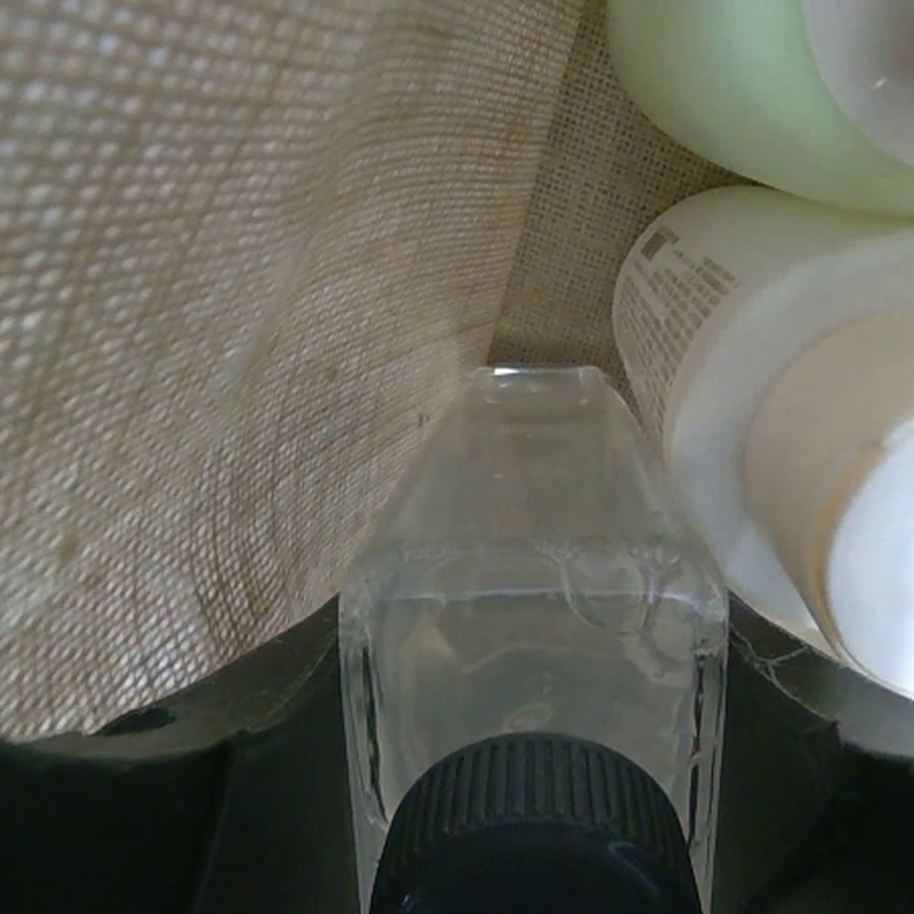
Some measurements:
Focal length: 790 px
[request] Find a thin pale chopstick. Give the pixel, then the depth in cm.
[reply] Not visible
[request] How far to the left or right of where the gripper is pointing is the cream bottle at pixel (912, 467)? Answer in cm. Leave out the unit. Count right as positive.
[reply] +4.4
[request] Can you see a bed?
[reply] No
